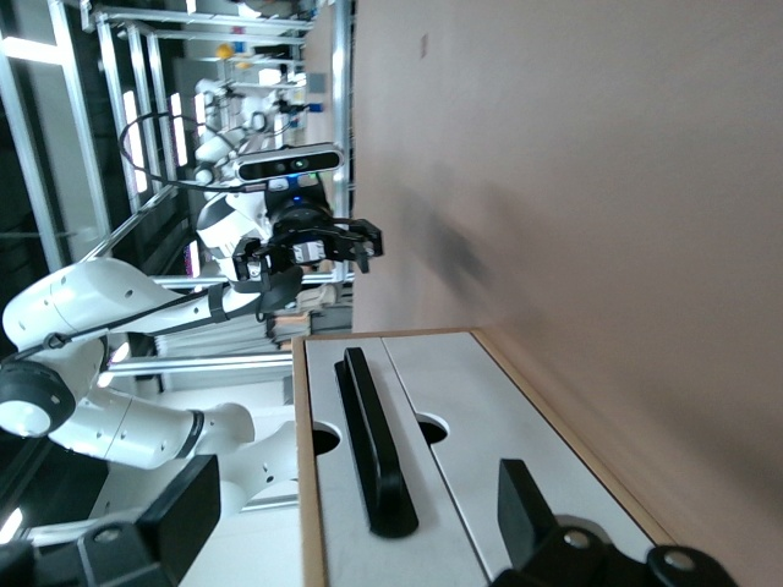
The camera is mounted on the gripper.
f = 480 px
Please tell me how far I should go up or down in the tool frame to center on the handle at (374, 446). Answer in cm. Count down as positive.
4.2

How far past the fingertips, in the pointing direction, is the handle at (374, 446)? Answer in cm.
10.9

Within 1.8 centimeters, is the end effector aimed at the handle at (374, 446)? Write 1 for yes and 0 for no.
0

